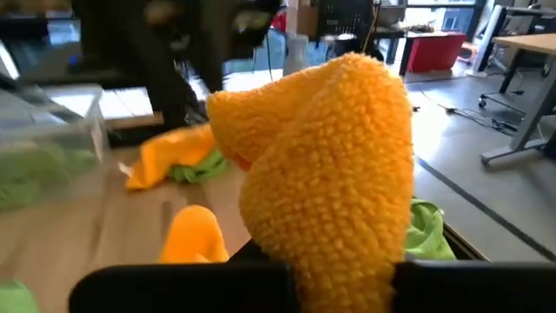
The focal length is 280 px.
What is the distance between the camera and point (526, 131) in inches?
90.33

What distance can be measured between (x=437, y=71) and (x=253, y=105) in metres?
5.248

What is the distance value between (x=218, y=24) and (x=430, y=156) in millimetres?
2538

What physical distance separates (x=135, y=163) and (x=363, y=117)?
0.627 m

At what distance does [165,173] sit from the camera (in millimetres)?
556

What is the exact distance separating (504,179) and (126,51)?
2.612m

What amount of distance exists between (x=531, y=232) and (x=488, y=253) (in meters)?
0.385

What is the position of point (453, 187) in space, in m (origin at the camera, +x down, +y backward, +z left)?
(0.215, -2.002, -1.213)

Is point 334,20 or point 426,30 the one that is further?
point 426,30

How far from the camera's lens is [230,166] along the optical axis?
601 millimetres

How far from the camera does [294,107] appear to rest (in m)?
0.081

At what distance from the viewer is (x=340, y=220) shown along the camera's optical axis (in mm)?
60

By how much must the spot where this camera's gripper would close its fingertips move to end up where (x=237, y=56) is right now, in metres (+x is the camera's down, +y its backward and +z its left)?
(-0.107, -0.136, 0.050)

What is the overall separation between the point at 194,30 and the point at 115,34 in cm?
4.5

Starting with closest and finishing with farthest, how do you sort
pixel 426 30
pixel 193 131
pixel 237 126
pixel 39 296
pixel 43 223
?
pixel 237 126 → pixel 39 296 → pixel 43 223 → pixel 193 131 → pixel 426 30

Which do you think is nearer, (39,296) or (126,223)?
(39,296)

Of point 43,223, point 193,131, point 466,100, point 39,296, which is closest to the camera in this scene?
point 39,296

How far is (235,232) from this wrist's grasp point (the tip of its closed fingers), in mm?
362

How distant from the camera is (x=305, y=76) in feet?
0.270

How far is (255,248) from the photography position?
6.4 centimetres

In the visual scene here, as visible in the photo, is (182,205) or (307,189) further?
(182,205)

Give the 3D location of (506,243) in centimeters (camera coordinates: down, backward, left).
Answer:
(48.3, -157.0, -125.8)

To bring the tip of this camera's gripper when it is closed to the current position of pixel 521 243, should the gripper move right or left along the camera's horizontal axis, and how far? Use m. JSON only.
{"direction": "right", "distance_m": 1.327}

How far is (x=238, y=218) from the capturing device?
473 millimetres

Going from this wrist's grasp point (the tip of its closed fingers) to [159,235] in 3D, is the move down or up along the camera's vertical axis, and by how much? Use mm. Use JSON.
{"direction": "down", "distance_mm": 103}

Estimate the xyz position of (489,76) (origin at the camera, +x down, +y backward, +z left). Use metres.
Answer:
(-1.248, -4.288, -3.168)

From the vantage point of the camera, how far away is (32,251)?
1.323 ft
